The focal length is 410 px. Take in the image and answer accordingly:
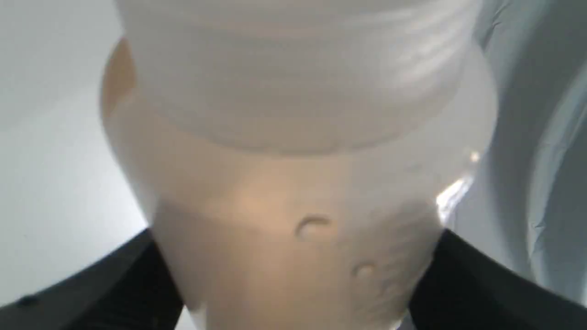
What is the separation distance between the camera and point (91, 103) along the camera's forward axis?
0.866ft

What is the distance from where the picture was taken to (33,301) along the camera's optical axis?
69mm

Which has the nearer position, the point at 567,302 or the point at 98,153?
the point at 567,302

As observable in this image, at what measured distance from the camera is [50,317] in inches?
2.49

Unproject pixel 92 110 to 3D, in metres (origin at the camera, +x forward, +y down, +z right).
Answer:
(0.266, -0.029, -0.130)

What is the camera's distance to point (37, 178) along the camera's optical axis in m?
0.253

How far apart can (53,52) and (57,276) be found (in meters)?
0.155

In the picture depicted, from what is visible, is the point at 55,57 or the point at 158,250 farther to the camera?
the point at 55,57

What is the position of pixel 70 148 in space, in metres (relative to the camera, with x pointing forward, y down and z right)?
(0.265, -0.004, -0.143)

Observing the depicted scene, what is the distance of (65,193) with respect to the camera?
0.892 ft

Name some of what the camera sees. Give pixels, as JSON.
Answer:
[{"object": "squeeze bottle", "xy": [294, 183]}]

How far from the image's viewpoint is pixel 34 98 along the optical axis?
9.27 inches

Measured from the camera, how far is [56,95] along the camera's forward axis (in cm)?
24.6

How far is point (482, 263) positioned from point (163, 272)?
2.81 inches

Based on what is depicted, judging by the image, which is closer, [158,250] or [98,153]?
[158,250]

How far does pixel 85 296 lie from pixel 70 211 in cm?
23.9

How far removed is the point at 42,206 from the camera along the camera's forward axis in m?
0.261

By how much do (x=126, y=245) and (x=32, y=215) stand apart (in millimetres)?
208
